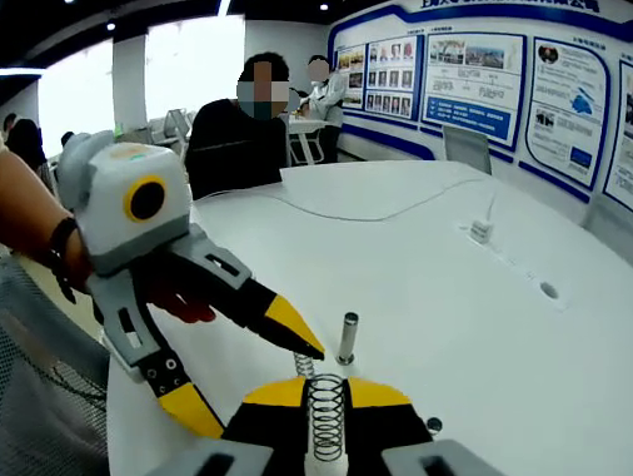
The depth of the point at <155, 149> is 5.1 in.
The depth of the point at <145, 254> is 5.8 in.
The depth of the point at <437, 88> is 88.7 in.
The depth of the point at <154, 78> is 118.1 in.
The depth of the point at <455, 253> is 15.1 in.
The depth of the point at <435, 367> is 8.3 in.
